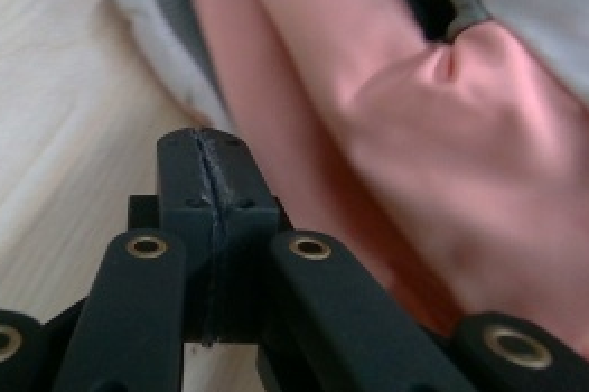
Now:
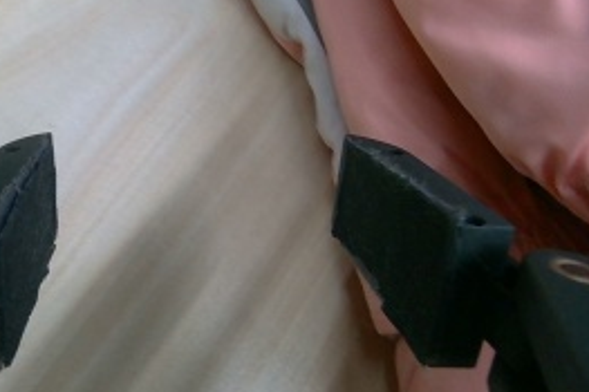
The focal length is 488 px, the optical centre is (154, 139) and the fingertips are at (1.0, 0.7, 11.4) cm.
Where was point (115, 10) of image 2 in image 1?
out of view
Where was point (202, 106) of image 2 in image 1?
[103, 203]
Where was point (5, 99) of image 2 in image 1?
out of view
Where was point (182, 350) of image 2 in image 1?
out of view
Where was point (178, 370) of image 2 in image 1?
out of view
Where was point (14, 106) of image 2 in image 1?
out of view
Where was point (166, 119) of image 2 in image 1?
[60, 230]
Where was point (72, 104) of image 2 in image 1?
out of view
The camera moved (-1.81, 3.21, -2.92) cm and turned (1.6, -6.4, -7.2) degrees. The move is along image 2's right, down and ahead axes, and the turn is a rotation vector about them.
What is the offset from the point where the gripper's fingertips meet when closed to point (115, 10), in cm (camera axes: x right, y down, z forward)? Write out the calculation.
Same point in image 1: out of view, so can't triangulate
Depth ≈ 17.7 cm
Right of the camera = (x - centre x) × depth / focal length = (115 - 154) × 17.7 / 488 = -1.4 cm
Down from the camera = (y - centre y) × depth / focal length = (10 - 139) × 17.7 / 488 = -4.7 cm
Offset = (right, down, depth) - fingertips = (-1.4, -4.7, 17.7) - (1.0, 0.7, 11.4) = (-2.4, -5.4, 6.3) cm
Between the fingers? no
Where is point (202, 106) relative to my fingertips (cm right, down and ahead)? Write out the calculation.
Same point in image 1: (103, 203)
Lens distortion: small
With the camera's turn undone = (103, 203) rotated by (-1.6, 6.4, 7.2) degrees = (149, 213)
Disparity in y = 213 - 106 = 107 px
Pixels from centre = 213 - 139 = 74 px
Depth = (focal length × move down - pixels from centre × move ahead) / disparity = (488 × 3.21 - 74 × (-2.92)) / 107 = (1566.48 - (-216.08)) / 107 = 1782.56 / 107 = 16.7 cm
Right of the camera = (x - centre x) × depth / focal length = (202 - 154) × 16.7 / 488 = 1.6 cm
Down from the camera = (y - centre y) × depth / focal length = (106 - 139) × 16.7 / 488 = -1.1 cm
Offset = (right, down, depth) - fingertips = (1.6, -1.1, 16.7) - (1.0, 0.7, 11.4) = (0.6, -1.8, 5.3) cm
Between the fingers? no
